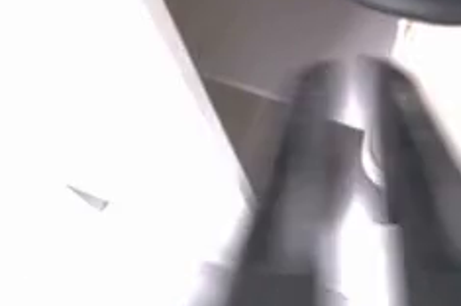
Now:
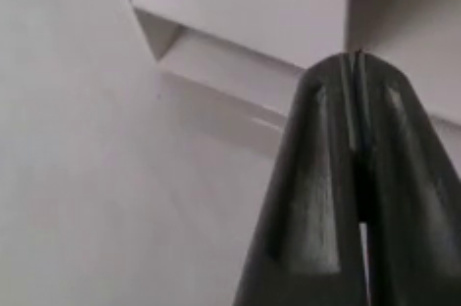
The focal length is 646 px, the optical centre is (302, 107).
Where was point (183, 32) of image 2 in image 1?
hidden
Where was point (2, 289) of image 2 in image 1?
out of view
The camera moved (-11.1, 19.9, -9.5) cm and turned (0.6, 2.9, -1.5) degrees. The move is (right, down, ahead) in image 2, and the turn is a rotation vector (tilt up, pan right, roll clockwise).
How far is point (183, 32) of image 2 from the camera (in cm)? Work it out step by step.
In image 1: hidden, so can't triangulate
Depth by eye ≈ 90.4 cm
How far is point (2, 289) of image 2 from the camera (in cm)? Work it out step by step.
In image 1: out of view, so can't triangulate
Depth by eye ≈ 81.5 cm
